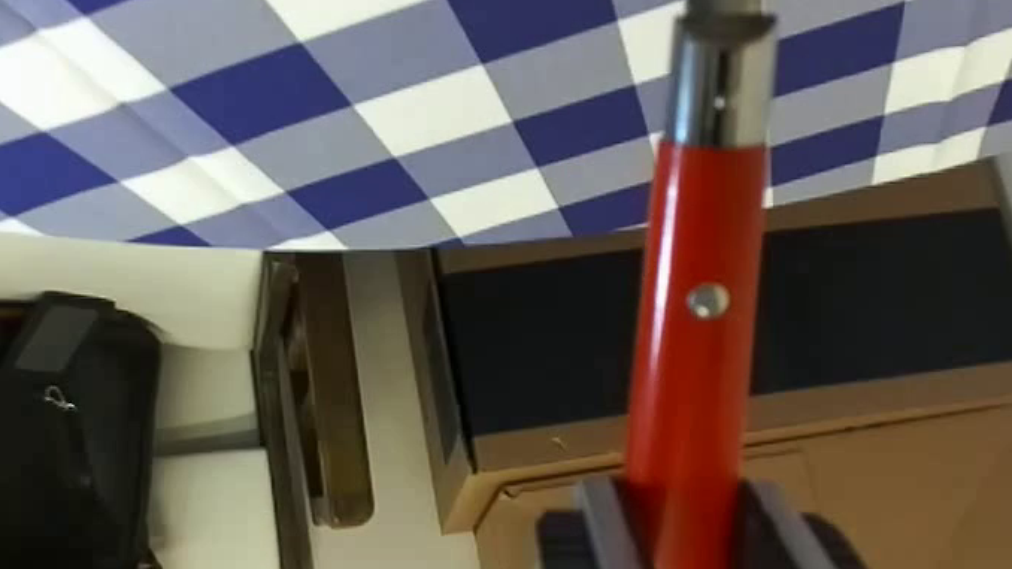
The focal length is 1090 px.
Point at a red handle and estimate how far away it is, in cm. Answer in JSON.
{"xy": [709, 179], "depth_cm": 14.1}
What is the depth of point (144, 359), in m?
1.044
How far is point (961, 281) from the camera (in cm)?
99.7
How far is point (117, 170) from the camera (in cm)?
36.4
